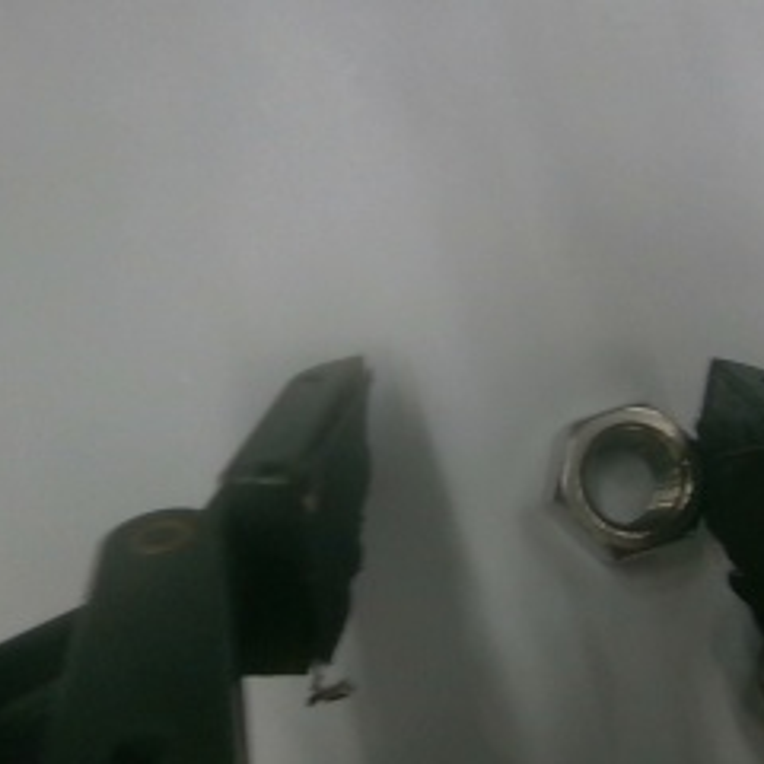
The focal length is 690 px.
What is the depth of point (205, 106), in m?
0.13
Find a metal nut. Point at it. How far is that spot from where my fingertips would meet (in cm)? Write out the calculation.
Where the fingertips would meet: pixel (518, 421), depth ≈ 11.2 cm
Metal nut: pixel (631, 431), depth ≈ 11.0 cm
Ahead = object depth - fingertip depth = 11.0 - 11.2 = -0.2 cm
Right of the fingertips ≈ 1.8 cm
Down from the fingertips ≈ 0.1 cm
Total distance = √(ahead² + right² + down²) = √((-0.2)² + 1.8² + 0.1²) = 1.8 cm
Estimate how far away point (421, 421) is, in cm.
11.4
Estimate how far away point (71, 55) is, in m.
0.13
